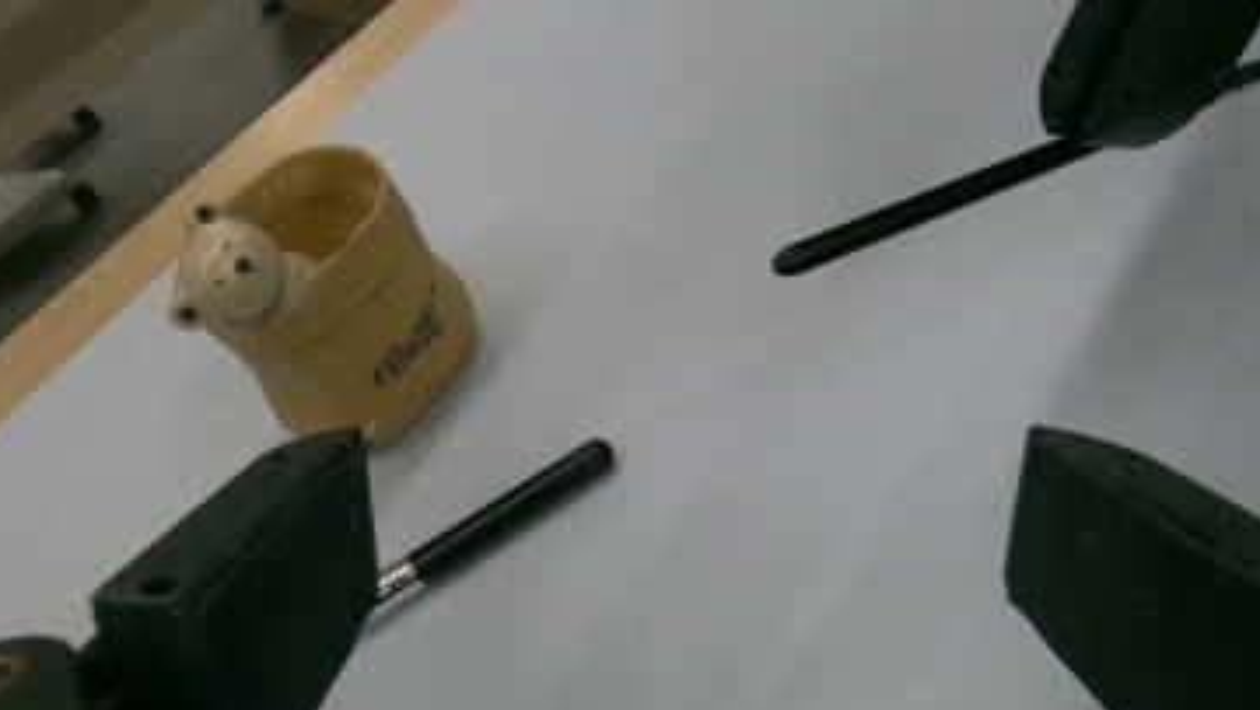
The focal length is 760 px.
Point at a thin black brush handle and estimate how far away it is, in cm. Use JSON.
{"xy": [554, 484], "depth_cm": 24.8}
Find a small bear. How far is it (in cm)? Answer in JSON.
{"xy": [239, 278], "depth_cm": 20.5}
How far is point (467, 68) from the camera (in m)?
0.412
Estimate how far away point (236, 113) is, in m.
1.720
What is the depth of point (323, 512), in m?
0.082
